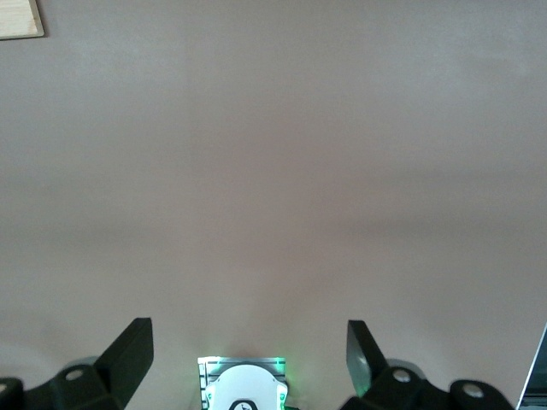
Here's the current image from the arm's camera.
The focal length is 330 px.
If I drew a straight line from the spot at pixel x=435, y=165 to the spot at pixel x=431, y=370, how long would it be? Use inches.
19.4 inches.
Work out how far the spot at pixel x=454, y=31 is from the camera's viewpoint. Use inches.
21.0 inches.
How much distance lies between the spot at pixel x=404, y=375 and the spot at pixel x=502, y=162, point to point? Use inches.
25.4 inches.
